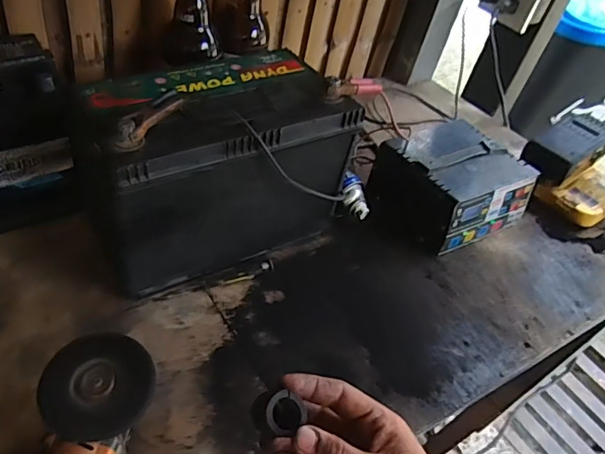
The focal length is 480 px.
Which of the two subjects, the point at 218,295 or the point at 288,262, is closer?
the point at 218,295

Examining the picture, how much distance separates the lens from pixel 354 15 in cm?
99.3

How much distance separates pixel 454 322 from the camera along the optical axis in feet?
2.088

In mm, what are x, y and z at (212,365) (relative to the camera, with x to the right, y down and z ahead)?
(-101, 154, 524)

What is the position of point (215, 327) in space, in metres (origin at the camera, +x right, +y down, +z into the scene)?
(-0.104, 0.119, 0.560)

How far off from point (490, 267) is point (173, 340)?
45.4 cm

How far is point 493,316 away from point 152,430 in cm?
44.6

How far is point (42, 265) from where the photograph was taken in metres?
0.570

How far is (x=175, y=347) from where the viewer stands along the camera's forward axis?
0.529m

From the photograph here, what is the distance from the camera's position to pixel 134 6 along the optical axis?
71.1 centimetres

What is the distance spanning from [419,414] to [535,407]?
45.31 inches

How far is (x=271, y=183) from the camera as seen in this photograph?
56.8 centimetres

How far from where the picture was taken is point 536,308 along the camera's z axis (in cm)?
68.8

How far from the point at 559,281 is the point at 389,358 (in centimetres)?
30.8

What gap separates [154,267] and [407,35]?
0.778m

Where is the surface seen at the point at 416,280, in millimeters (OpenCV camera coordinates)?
(147, 73, 681)

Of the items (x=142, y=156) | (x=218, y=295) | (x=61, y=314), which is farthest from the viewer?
(x=218, y=295)

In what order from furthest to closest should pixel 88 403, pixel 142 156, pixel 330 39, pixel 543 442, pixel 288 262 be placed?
pixel 543 442
pixel 330 39
pixel 288 262
pixel 142 156
pixel 88 403

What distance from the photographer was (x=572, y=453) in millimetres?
1439

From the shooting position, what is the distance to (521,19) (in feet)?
3.308

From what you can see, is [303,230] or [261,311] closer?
[261,311]

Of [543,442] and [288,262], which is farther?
[543,442]

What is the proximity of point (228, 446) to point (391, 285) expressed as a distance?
0.310 m
